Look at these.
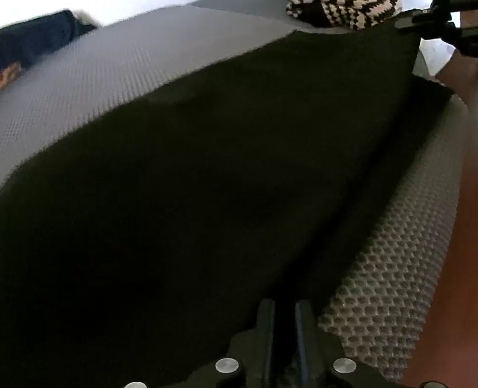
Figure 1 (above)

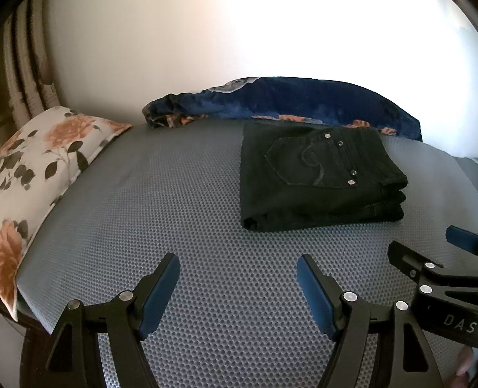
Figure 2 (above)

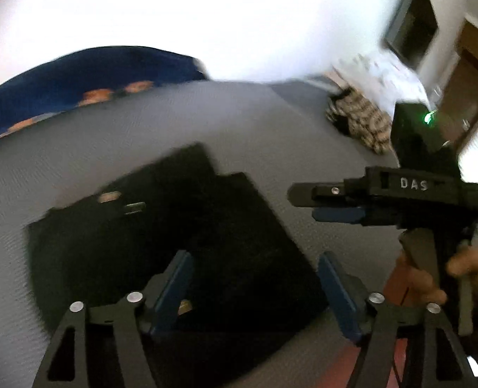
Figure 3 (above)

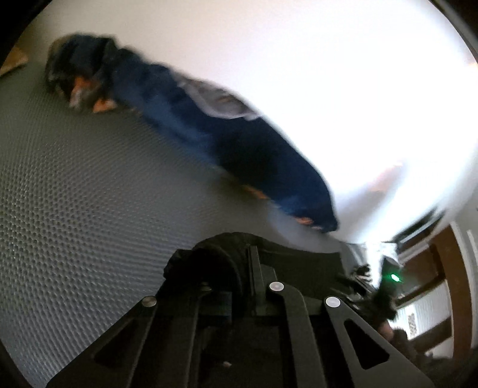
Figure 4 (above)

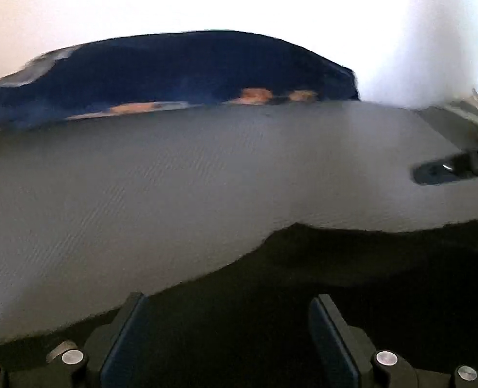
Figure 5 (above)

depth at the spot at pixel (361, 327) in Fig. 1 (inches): 4.8
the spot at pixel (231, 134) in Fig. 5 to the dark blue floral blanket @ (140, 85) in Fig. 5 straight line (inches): 5.8
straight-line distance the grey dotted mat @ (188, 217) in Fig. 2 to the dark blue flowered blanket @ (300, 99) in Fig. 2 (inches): 14.7
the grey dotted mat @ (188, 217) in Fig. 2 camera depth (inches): 10.8
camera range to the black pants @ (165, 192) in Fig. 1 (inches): 7.0
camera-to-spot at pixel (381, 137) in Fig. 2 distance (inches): 16.5
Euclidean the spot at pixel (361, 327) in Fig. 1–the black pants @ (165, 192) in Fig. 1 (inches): 5.2
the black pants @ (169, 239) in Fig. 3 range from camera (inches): 8.7
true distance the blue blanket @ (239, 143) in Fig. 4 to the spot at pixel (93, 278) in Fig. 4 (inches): 9.0
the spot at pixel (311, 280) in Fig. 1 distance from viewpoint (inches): 5.4
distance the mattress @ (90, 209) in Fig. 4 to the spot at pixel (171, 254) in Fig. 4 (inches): 3.6
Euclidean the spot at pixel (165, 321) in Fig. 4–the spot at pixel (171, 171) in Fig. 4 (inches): 7.8
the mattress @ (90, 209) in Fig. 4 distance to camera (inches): 4.9
